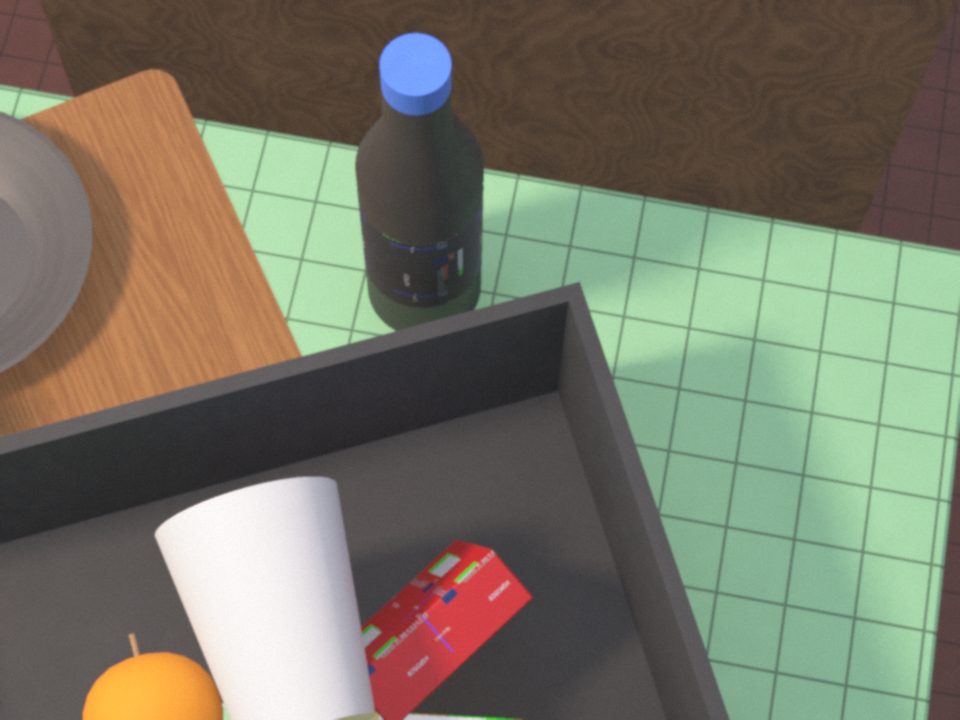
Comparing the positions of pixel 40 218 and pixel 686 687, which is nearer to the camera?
pixel 686 687

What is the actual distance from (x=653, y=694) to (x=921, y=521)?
165 millimetres

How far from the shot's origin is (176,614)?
3.309 feet

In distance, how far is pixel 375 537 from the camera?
1.024m

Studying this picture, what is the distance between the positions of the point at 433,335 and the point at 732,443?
0.194 m

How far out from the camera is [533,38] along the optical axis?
156.8 cm

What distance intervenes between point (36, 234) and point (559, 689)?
364mm

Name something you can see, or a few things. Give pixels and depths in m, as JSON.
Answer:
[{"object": "box", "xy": [437, 625], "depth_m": 0.927}]

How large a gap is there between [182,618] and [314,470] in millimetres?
99

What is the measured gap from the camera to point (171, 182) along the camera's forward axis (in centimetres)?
109.9

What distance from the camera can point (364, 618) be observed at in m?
1.009

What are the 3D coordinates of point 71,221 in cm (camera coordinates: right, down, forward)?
(-21.3, -7.2, 106.9)

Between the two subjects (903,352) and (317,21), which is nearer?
(903,352)

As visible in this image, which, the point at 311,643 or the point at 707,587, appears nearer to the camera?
the point at 311,643

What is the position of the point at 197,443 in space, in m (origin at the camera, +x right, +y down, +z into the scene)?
(-0.134, 0.040, 0.973)

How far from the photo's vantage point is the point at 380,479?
1.035 m

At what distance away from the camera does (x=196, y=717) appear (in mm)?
880

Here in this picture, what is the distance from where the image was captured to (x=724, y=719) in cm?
87.4
